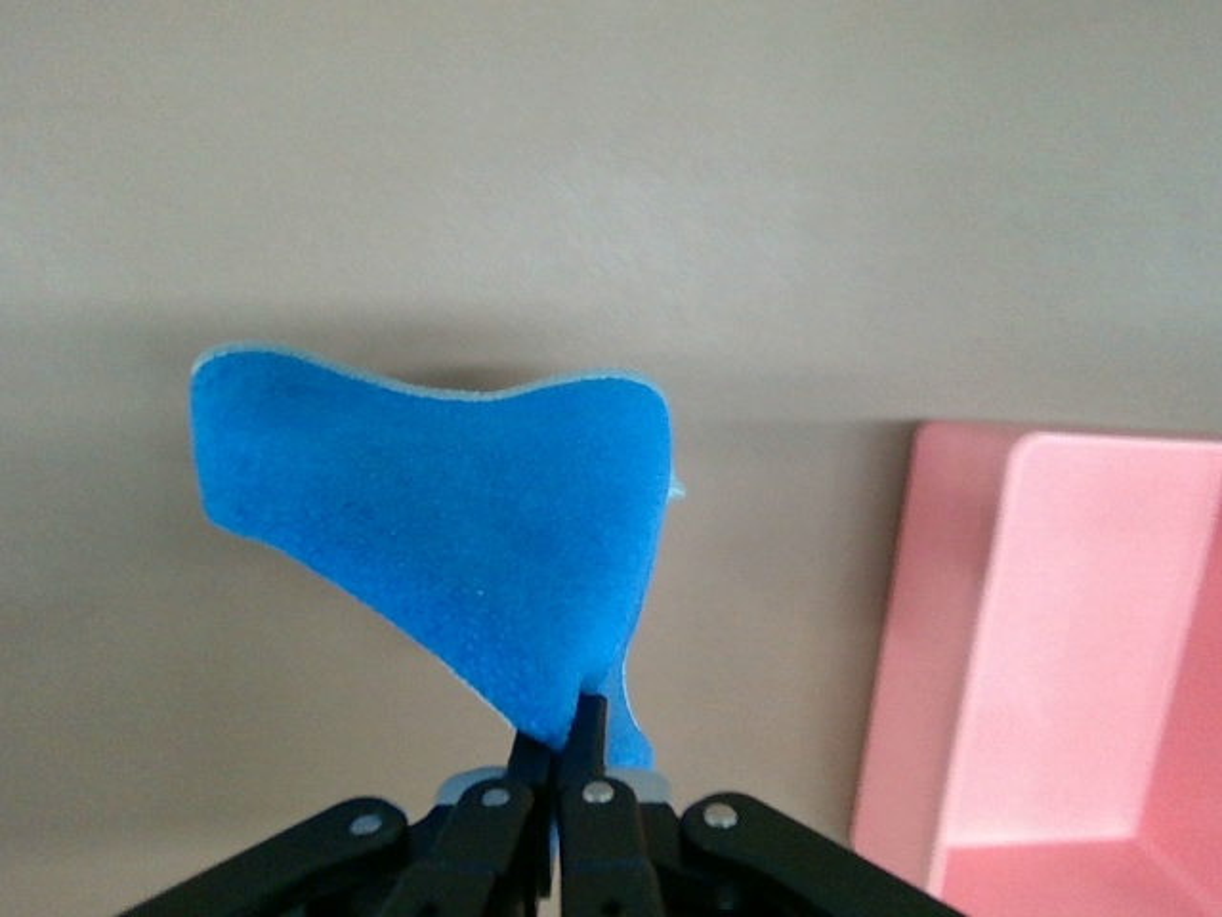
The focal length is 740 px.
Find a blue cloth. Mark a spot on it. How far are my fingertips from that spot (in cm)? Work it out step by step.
Where the fingertips would meet: pixel (566, 730), depth ≈ 16.4 cm
Blue cloth: pixel (489, 520), depth ≈ 16.3 cm
Forward = object depth − fingertip depth = 16.3 − 16.4 = -0.1 cm
Right of the fingertips ≈ -1.7 cm
Down from the fingertips ≈ -4.7 cm
Straight-line distance = √(forward² + right² + down²) = √((-0.1)² + (-1.7)² + (-4.7)²) = 5.0 cm
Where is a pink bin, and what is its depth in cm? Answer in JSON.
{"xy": [1041, 772], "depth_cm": 51.4}
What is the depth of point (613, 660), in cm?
15.6
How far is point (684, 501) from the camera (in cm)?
43.2
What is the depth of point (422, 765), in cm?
44.6
